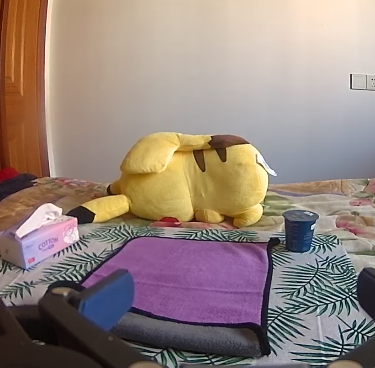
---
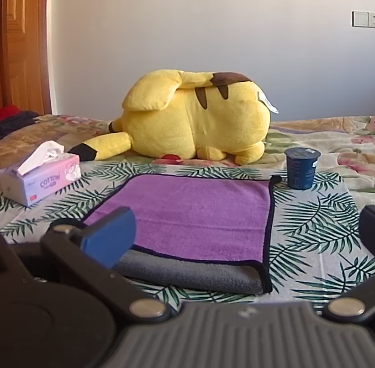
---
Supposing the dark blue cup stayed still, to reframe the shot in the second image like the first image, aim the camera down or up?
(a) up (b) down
(a) up
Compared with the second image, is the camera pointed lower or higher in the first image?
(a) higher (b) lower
(a) higher
